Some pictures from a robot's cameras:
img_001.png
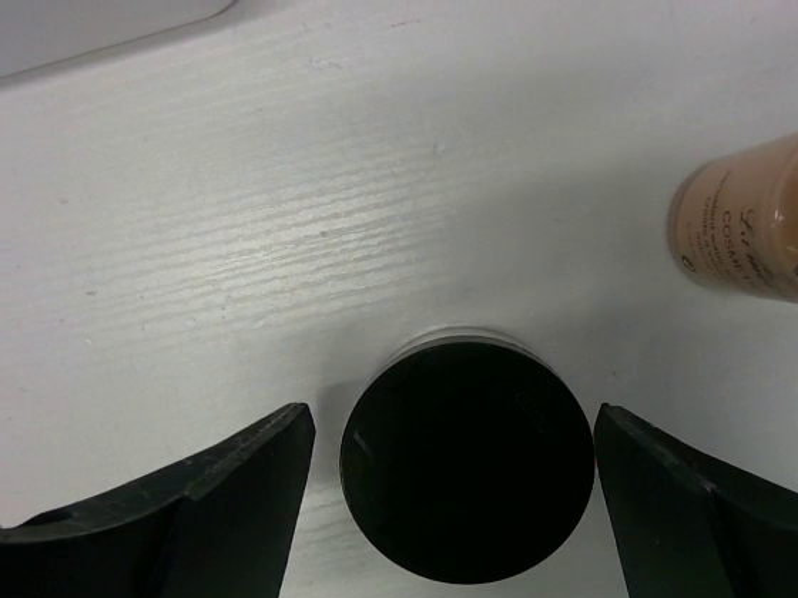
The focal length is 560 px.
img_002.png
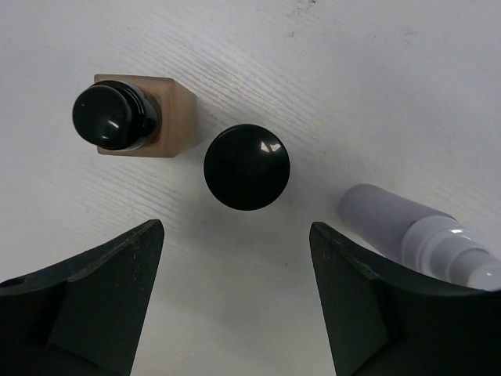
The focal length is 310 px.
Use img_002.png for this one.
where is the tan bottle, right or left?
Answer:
left
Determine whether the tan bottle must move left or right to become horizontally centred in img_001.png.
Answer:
left
